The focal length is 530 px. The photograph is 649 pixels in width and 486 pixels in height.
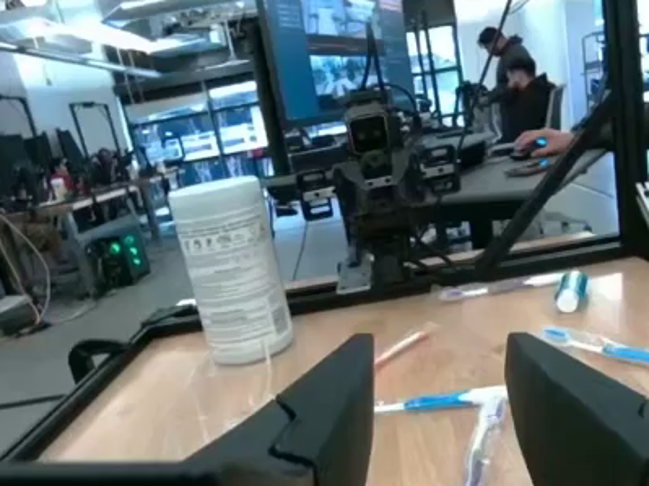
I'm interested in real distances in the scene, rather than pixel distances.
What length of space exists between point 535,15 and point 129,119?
403.1 centimetres

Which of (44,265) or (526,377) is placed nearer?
(526,377)

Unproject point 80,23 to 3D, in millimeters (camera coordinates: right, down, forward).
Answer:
(-2338, -2124, 5454)

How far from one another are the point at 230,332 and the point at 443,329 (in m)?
0.249

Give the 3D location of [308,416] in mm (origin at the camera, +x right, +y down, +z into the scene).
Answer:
(-2, 23, 70)

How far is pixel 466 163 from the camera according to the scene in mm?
1411

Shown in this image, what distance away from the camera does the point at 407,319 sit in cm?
66.2

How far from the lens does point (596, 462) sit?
0.064m

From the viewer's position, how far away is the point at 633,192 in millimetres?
691

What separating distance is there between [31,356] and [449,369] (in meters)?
3.696

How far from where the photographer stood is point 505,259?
0.754 metres

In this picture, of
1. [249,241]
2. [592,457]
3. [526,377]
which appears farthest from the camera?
[249,241]

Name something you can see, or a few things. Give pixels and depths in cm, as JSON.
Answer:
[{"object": "table", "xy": [644, 311], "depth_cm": 53.8}]

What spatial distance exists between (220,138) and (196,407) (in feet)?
17.002

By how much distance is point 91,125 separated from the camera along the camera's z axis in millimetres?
5557

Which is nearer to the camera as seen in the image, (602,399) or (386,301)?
(602,399)

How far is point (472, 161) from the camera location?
1429 mm

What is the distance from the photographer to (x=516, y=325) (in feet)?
1.887
